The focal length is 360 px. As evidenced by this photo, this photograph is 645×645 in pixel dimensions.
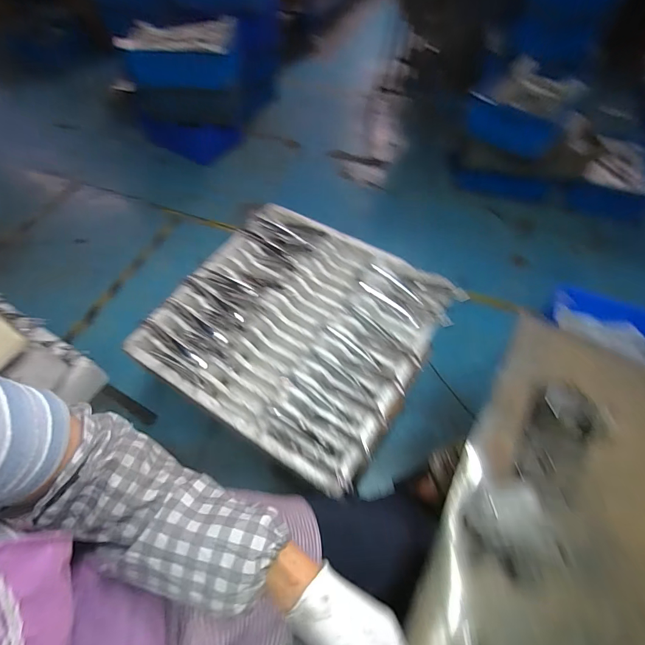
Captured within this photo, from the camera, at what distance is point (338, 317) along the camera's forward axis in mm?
836

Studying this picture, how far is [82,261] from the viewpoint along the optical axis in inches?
69.30

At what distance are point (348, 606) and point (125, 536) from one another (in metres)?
0.196

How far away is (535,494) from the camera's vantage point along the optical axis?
1.218 feet

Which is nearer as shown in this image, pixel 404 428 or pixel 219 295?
pixel 219 295

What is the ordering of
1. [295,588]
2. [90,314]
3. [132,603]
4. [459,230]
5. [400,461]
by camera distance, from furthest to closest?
1. [459,230]
2. [90,314]
3. [400,461]
4. [132,603]
5. [295,588]

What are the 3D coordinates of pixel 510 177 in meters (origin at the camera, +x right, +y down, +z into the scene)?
(0.980, -0.755, 1.889)

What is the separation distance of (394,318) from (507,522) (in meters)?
0.545

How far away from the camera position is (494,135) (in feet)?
6.286

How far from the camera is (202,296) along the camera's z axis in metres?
0.876

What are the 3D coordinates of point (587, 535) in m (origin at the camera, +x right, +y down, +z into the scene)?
(0.277, 0.223, 0.379)

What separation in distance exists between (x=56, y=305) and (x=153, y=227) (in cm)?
60.0

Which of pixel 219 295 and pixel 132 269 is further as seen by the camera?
pixel 132 269

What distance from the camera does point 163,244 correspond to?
183.2cm

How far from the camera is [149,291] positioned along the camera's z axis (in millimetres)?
1684

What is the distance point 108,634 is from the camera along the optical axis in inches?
12.59

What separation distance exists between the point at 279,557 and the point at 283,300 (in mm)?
617

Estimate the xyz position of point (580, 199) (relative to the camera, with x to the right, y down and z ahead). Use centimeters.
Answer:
(127.3, -60.6, 179.3)

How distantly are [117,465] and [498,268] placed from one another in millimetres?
2085

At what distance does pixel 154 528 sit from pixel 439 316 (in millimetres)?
674

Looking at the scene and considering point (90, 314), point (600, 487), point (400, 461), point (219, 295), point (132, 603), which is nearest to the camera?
point (132, 603)

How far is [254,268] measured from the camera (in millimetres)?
941

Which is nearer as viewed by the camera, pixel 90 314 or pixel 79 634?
pixel 79 634
